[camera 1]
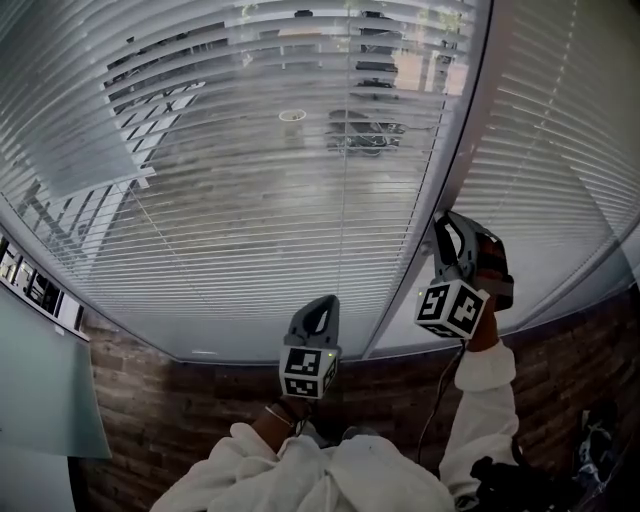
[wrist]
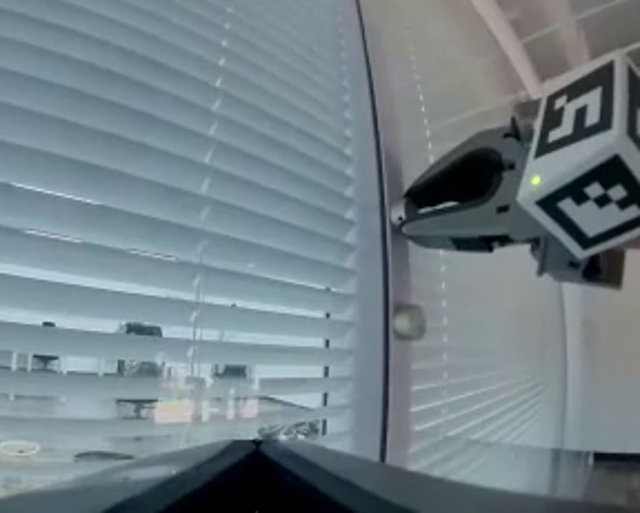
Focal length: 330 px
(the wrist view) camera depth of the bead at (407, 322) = 31.0 centimeters.
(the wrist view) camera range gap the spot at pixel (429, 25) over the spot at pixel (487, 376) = 15.5 centimeters.
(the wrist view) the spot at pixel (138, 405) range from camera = 15.9 centimeters.
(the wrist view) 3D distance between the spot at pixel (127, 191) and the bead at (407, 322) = 25.7 centimeters.
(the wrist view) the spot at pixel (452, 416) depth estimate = 43.4 centimeters.
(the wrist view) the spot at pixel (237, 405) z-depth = 20.4 centimeters.
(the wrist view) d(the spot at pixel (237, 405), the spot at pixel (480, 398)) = 46.1 centimeters.
